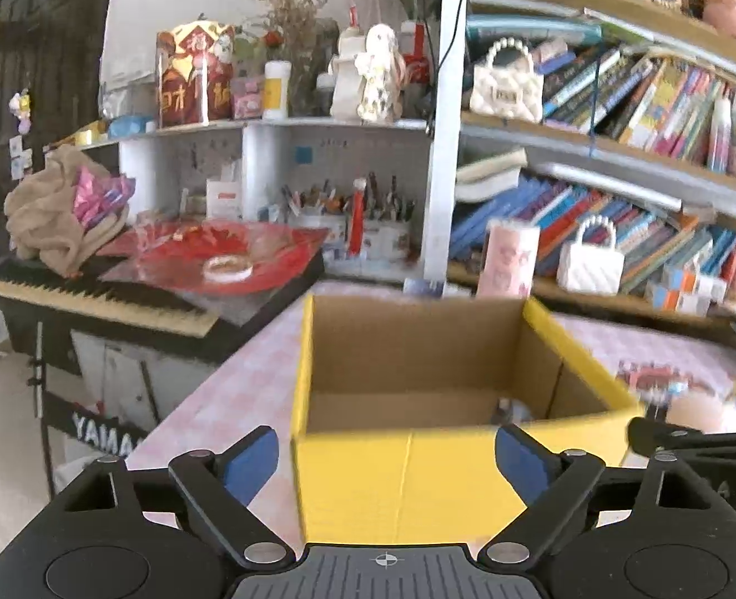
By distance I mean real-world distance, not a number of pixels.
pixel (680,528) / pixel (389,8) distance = 100.1cm.
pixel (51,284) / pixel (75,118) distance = 91.1cm.
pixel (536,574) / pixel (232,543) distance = 5.1cm.
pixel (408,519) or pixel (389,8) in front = Pixel (408,519).
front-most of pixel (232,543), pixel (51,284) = Pixel (232,543).
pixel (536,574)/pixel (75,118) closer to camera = Pixel (536,574).
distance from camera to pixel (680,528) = 5.0cm.
